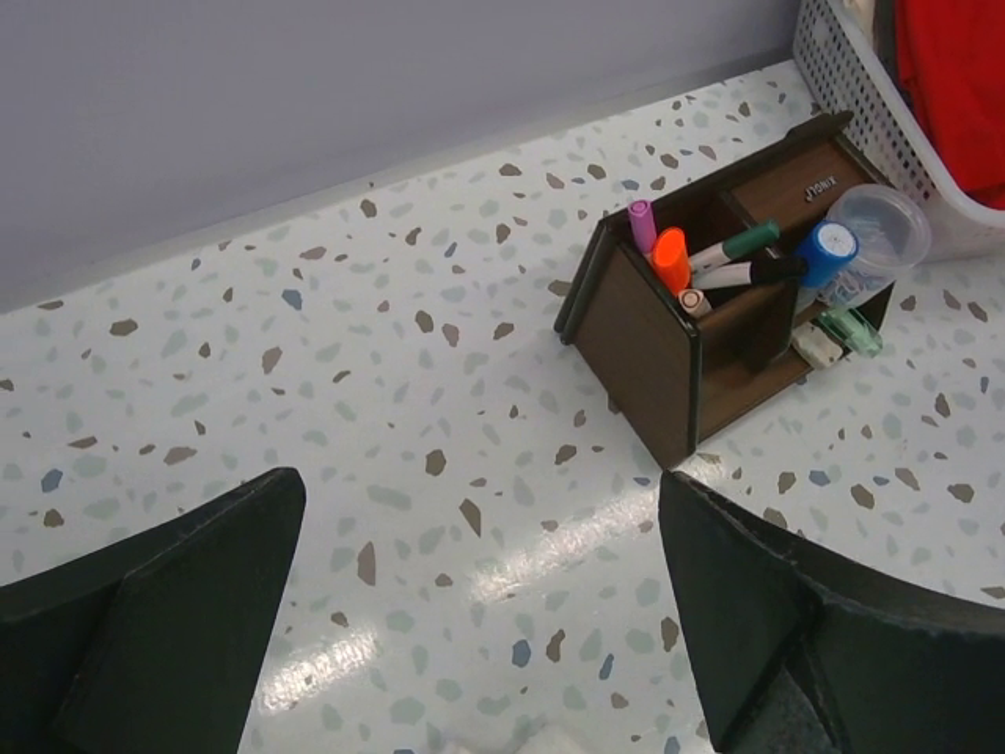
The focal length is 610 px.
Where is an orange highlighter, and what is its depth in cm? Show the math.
Position in the image: (671, 266)
Endpoints: (664, 230), (675, 296)
Size in the image = sqrt((675 - 664)^2 + (296 - 230)^2) = 67 px
Physical size ≈ 3.7 cm
Depth = focal length * physical size / size in the image = 610 * 3.7 / 67 = 33.7 cm
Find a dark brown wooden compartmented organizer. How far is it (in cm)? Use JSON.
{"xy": [682, 376], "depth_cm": 35.1}
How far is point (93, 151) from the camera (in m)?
0.42
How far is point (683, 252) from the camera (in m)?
0.34
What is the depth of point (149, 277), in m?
0.47
